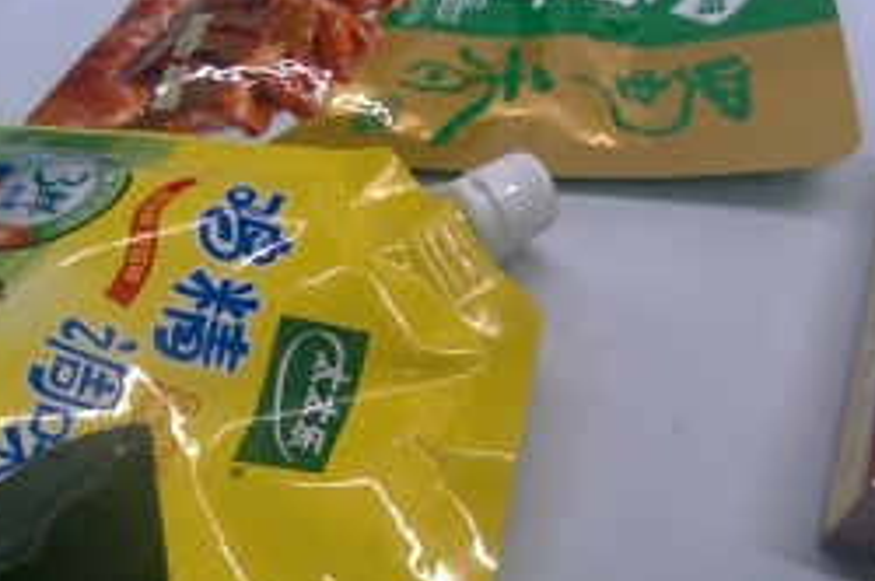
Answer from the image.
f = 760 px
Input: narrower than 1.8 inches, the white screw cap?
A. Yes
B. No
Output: A.
